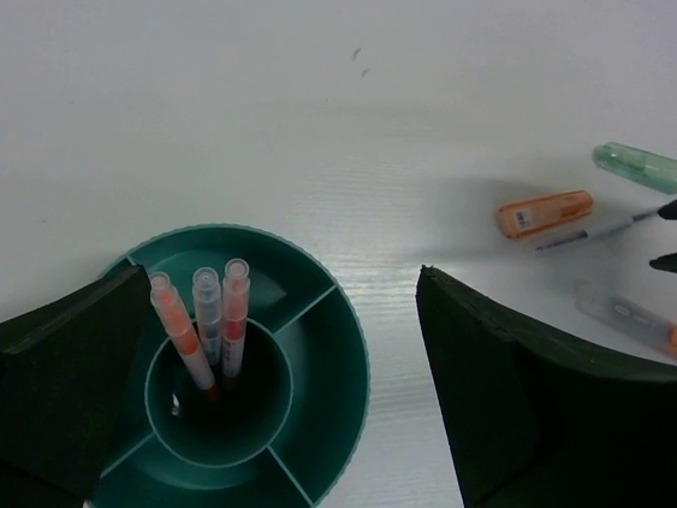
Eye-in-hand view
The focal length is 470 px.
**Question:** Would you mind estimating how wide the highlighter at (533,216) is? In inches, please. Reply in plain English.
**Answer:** In reality, the highlighter at (533,216) is 1.0 inches wide.

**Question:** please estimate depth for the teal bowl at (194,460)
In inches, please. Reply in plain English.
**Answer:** The camera sees the teal bowl at (194,460) at a depth of 7.4 inches.

